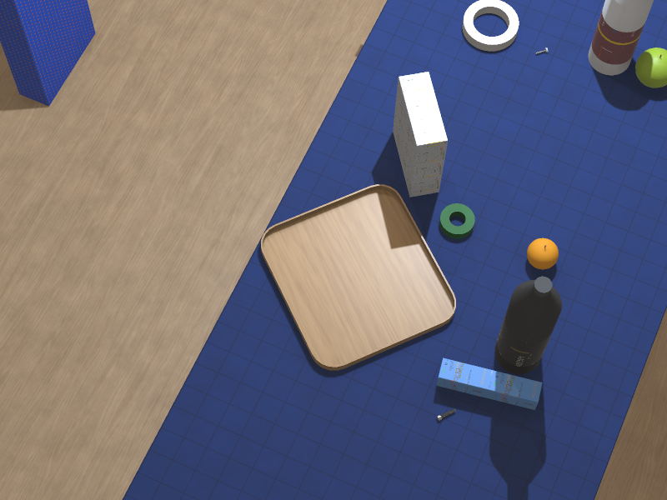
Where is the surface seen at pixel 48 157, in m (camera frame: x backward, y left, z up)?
(-3.572, 0.745, 0.243)

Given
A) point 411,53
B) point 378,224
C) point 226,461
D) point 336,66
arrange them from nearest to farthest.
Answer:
point 226,461
point 378,224
point 411,53
point 336,66

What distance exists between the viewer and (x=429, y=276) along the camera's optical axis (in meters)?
2.619

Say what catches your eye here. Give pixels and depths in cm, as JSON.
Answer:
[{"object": "box", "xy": [419, 134], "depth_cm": 252.1}]

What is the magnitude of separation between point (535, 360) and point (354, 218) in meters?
0.457

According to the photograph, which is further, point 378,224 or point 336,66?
point 336,66

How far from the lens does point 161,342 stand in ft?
10.996

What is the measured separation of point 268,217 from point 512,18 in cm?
93.6

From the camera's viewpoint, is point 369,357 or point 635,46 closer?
point 369,357

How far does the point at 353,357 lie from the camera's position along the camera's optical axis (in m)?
2.545

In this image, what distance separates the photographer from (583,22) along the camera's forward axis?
2.880m

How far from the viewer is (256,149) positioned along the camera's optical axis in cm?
358.9

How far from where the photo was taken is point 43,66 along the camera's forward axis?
137.94 inches

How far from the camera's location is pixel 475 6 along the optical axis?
2.865m

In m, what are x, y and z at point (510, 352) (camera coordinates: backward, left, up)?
(-2.462, -0.319, -0.184)

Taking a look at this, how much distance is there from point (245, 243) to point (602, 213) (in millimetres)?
1089

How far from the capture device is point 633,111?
2787 millimetres

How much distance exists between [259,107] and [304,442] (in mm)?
1387
